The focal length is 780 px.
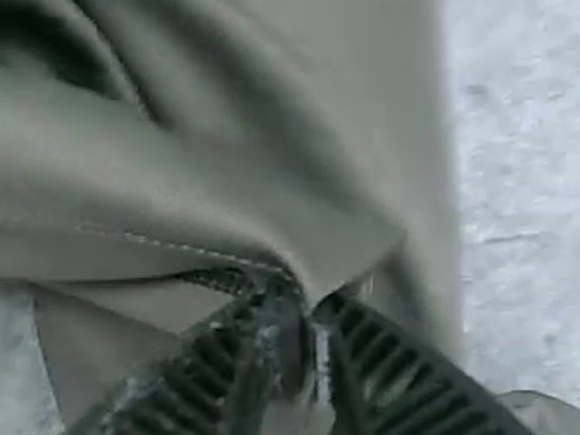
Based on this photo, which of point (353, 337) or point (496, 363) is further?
point (496, 363)

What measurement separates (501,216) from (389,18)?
3.18 inches

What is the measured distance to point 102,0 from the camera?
0.204 metres

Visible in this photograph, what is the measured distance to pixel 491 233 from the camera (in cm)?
26.0

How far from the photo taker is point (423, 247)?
0.223 meters

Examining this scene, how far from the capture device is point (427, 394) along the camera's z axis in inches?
4.07

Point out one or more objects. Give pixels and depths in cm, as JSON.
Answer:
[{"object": "shirt", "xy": [166, 56], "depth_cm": 20.7}]

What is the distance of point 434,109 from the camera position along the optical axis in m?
0.229

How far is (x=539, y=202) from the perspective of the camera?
0.264m

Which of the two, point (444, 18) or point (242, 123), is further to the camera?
point (444, 18)

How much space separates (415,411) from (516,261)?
0.574 ft

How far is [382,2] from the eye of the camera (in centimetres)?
22.3

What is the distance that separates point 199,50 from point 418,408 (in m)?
0.132

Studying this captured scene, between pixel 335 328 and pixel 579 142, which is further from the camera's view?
pixel 579 142

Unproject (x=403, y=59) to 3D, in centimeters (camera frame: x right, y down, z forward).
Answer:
(3.3, -4.6, 22.5)

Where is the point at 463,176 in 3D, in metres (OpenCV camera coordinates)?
(0.058, -0.013, 0.256)

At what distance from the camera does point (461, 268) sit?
0.259m

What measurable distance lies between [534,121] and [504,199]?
1.12 inches
